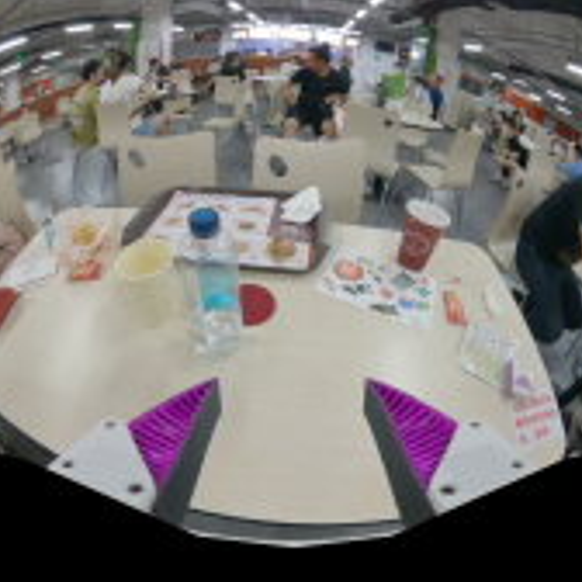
the tabletop located at [289, 372] observed depth = 16 inches
the red paper cup located at [424, 233] depth value = 20 inches
distance between the red paper cup located at [424, 233] and the small red lid located at [258, 303] = 13 inches
